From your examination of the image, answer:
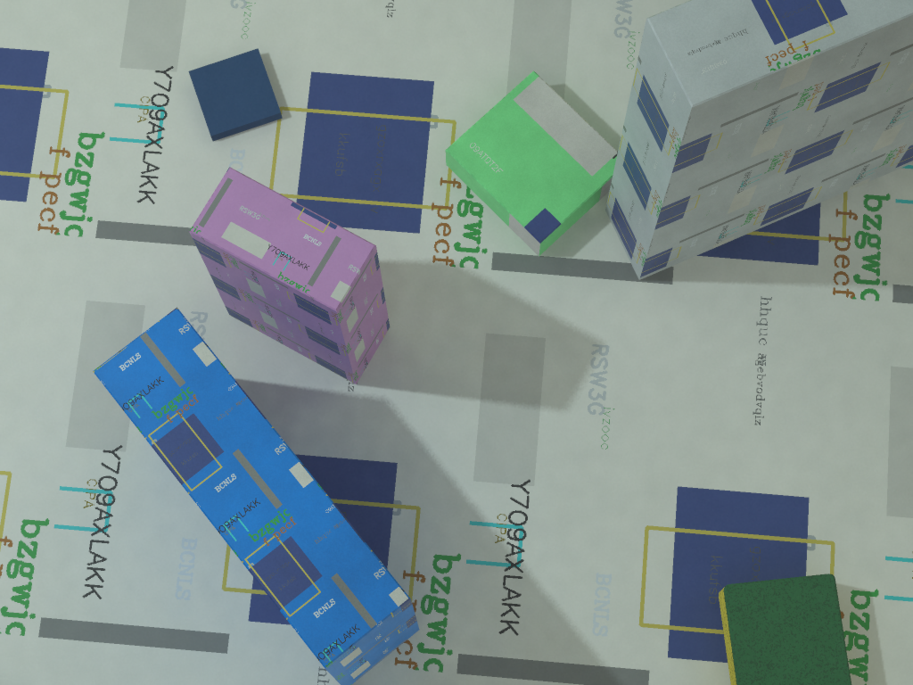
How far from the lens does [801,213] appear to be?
1163mm

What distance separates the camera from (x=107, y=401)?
44.73 inches

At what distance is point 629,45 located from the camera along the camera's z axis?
1.193 metres

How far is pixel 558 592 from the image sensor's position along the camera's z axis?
1104 millimetres

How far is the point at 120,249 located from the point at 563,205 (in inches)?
11.04

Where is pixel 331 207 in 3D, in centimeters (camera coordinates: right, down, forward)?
(-7.9, -8.6, 116.7)

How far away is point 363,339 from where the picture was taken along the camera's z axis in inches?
42.65

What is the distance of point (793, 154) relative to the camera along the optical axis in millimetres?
1030

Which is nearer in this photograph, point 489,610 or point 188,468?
point 188,468

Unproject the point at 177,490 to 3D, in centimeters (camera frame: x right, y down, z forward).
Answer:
(-17.0, 9.0, 112.2)

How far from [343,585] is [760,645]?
26.7 centimetres

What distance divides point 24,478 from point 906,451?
539 millimetres

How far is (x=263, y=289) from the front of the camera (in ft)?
3.353

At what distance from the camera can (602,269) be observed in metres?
1.155

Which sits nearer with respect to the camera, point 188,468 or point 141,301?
point 188,468

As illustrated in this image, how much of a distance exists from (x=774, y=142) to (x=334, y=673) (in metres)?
0.371

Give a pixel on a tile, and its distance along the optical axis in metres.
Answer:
(235, 94), 1.176 metres

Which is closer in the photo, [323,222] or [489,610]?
[323,222]
